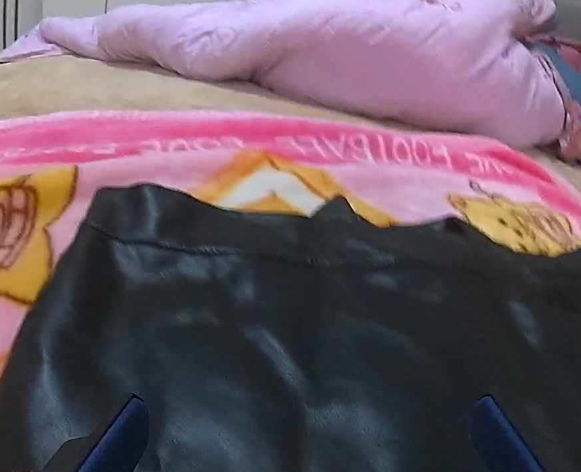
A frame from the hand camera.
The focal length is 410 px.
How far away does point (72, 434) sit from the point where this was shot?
~0.12m
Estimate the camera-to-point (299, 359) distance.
~0.18m
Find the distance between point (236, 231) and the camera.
~0.24m
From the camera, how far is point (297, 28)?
~0.68m
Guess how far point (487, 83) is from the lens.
~0.67m
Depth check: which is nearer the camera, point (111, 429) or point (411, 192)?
point (111, 429)
